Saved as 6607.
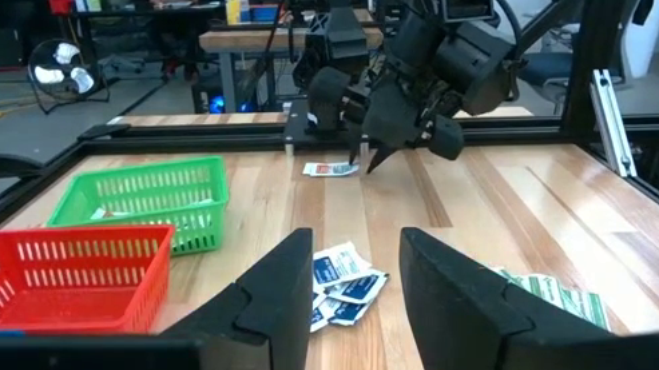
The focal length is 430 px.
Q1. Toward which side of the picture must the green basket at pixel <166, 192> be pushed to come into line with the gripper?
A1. right

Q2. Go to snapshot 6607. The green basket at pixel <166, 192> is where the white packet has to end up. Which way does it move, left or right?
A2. left

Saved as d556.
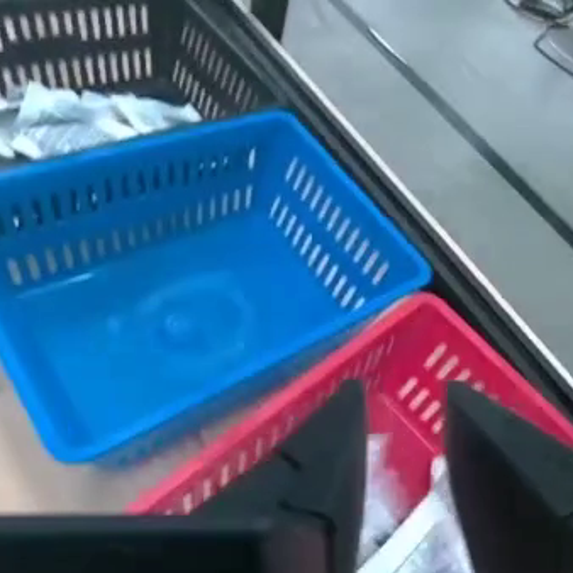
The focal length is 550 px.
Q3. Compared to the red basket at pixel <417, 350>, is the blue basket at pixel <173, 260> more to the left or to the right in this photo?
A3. left

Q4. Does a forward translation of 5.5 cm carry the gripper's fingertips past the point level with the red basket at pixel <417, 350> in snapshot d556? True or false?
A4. false

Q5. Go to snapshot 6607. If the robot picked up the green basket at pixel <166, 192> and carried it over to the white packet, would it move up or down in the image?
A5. down

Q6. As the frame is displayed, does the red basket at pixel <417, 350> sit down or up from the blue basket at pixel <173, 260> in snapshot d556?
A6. down

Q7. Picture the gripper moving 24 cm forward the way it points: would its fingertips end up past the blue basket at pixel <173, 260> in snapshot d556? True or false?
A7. true

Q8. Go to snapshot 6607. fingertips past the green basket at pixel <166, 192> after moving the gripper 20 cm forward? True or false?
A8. false

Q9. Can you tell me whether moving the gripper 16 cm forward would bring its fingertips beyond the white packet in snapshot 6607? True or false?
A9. false

